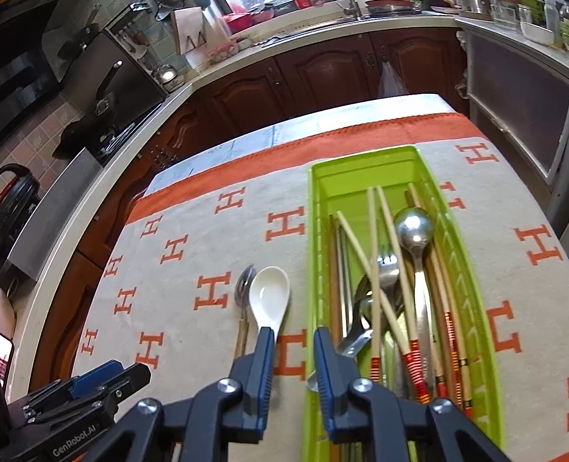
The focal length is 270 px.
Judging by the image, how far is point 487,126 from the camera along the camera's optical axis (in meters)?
0.721

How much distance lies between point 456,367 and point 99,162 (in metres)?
0.874

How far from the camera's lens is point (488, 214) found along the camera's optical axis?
210 millimetres

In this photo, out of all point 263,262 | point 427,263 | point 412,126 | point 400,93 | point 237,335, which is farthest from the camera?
point 400,93

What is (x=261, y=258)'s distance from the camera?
285mm

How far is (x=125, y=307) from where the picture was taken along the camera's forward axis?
33.0 cm

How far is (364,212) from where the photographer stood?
26.8 centimetres

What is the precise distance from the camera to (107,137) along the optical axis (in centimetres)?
76.3

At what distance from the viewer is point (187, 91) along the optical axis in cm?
89.6

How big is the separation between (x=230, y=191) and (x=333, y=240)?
0.206 metres

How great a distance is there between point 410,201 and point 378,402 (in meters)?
0.231

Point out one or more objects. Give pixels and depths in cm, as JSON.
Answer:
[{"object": "green utensil tray", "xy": [318, 237], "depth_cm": 22.8}, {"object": "white ceramic spoon", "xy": [268, 297], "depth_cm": 24.3}, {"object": "fork", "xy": [387, 267], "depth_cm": 19.6}, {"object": "metal spoon", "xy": [415, 232], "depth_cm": 20.8}, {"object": "wooden handle", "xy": [241, 337], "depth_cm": 22.7}]

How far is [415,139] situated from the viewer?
1.064 feet

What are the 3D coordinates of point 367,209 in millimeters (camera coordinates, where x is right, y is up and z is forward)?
(87, 24, 269)

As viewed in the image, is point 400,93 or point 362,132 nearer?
point 362,132

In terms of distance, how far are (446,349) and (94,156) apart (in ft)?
2.975

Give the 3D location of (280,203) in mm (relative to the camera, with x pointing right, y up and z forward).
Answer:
(-5, 35, 334)

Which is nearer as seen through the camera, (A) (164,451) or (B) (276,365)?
(A) (164,451)
